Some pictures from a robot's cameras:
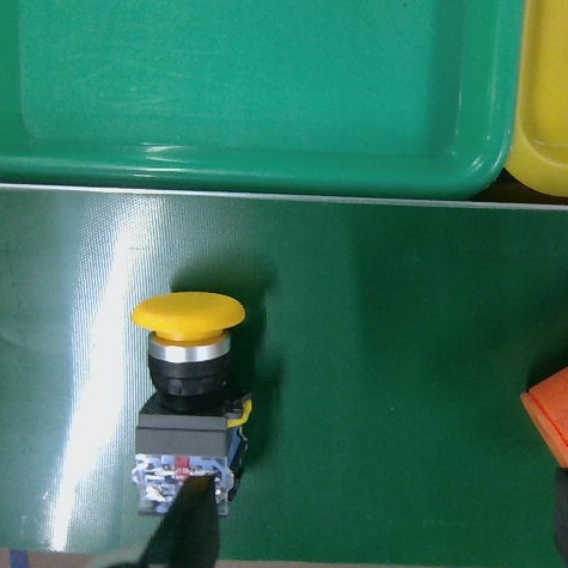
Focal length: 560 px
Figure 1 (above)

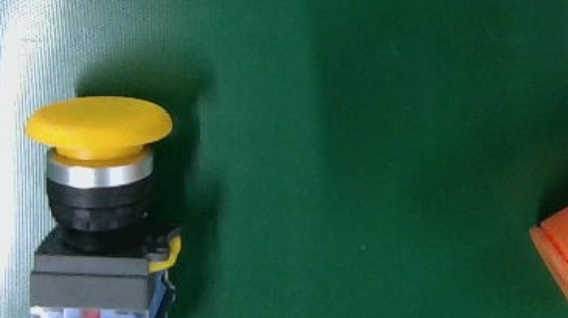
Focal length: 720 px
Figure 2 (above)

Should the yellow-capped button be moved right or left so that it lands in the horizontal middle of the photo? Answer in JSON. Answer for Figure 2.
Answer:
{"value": "right"}
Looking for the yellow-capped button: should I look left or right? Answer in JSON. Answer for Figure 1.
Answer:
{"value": "left"}
